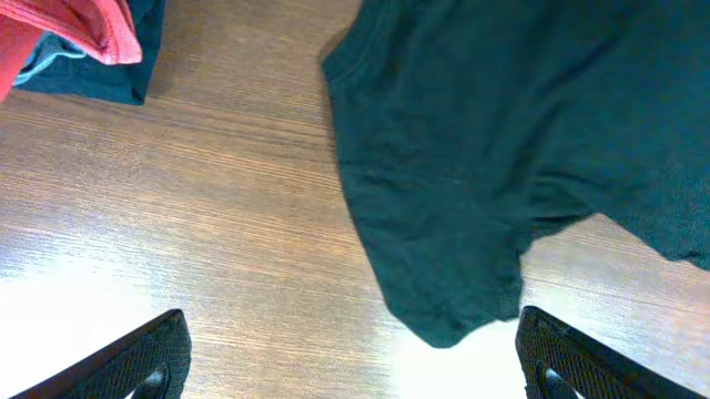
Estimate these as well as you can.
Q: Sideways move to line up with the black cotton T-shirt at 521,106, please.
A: 0.148 m to the right
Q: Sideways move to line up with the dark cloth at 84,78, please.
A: 0.186 m to the left
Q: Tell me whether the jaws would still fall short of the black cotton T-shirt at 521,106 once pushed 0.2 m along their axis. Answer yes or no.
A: yes
